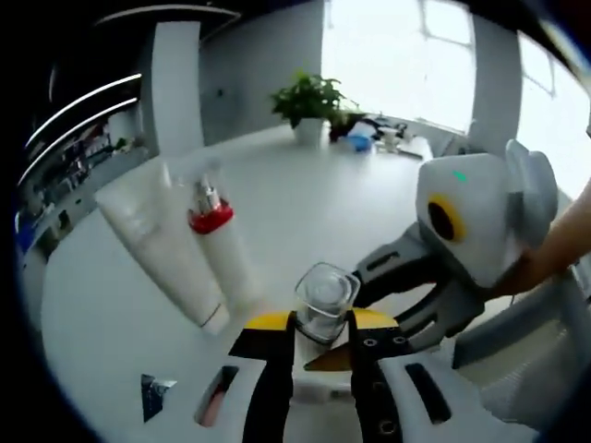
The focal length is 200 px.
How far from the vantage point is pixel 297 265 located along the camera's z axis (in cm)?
27.0

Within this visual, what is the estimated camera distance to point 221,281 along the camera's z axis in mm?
172

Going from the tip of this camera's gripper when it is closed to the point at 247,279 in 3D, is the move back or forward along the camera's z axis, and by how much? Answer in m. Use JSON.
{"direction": "forward", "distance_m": 0.074}

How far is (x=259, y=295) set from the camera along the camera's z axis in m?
0.227

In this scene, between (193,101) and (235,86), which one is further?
(235,86)

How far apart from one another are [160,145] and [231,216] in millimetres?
2589

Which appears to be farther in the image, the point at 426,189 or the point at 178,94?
the point at 178,94

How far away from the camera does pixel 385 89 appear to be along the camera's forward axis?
1605 mm

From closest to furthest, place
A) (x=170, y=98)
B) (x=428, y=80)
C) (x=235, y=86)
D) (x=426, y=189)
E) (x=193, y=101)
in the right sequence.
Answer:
(x=426, y=189) < (x=428, y=80) < (x=170, y=98) < (x=193, y=101) < (x=235, y=86)

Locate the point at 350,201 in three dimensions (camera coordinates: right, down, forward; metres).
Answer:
(0.076, -0.055, 0.417)

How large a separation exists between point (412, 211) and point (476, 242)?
0.353 metres

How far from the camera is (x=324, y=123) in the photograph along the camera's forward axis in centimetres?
80.7

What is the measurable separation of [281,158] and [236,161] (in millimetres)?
170

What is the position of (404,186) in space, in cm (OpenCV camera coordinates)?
(24.3, -11.0, 49.1)

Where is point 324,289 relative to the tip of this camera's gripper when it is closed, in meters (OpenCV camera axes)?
(0.007, -0.019, -0.027)

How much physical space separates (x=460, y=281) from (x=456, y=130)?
217.4 cm

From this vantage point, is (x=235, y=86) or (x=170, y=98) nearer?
(x=170, y=98)

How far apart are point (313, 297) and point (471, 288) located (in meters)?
0.096

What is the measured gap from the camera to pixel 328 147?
0.802 m

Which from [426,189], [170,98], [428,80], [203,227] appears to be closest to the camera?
[426,189]

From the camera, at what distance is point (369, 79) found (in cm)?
160.5

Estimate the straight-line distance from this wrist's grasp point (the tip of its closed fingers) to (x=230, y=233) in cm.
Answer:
9.1

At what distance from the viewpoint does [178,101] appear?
5.383 ft

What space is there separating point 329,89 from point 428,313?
0.925 meters

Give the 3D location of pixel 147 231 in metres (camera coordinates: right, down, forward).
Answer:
(-0.113, 0.003, 0.096)

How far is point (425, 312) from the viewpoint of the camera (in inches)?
4.06

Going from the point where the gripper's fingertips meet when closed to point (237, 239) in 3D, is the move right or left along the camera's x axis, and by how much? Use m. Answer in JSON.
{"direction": "left", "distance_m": 0.069}
